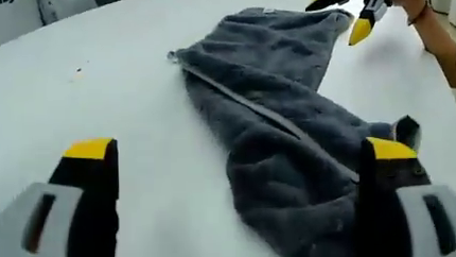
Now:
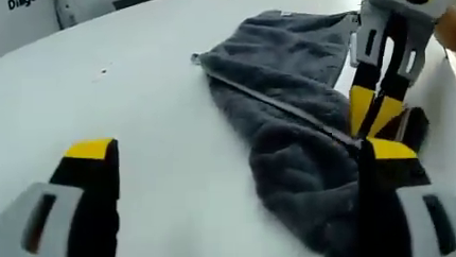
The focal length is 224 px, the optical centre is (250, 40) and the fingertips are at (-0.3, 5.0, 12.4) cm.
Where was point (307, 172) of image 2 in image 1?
[292, 185]
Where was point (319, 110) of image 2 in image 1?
[303, 116]
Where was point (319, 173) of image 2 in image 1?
[305, 186]
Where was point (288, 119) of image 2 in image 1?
[272, 125]
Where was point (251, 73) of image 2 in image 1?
[231, 72]
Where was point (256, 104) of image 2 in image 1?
[236, 106]
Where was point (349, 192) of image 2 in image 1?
[338, 209]
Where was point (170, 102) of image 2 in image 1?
[145, 102]
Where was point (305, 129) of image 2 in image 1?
[290, 136]
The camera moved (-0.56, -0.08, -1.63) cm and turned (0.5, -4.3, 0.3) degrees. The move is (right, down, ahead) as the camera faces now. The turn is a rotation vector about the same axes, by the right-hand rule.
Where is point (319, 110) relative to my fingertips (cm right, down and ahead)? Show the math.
In image 1: (303, 116)
Lens distortion: small
Without the rotation = (303, 116) rotated by (-0.5, 4.3, -0.3) degrees = (322, 119)
Parallax in y = 119 − 110 = 9 px, too small to triangulate
Depth ≈ 23.2 cm
Right of the camera ≈ 7.7 cm
Down from the camera ≈ 7.9 cm
From the fingertips = (right, down, depth) − fingertips = (7.7, 7.9, 23.2) − (-0.3, 5.0, 12.4) = (8.0, 2.9, 10.8) cm
Between the fingers? no
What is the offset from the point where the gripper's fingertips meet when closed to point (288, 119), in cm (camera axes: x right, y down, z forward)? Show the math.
In image 1: (272, 125)
Lens distortion: small
Without the rotation = (272, 125) rotated by (-0.5, 4.3, -0.3) degrees = (290, 128)
Parallax in y = 128 − 119 = 9 px, too small to triangulate
Depth ≈ 22.6 cm
Right of the camera ≈ 4.1 cm
Down from the camera ≈ 8.5 cm
From the fingertips = (right, down, depth) − fingertips = (4.1, 8.5, 22.6) − (-0.3, 5.0, 12.4) = (4.4, 3.5, 10.2) cm
Between the fingers? no
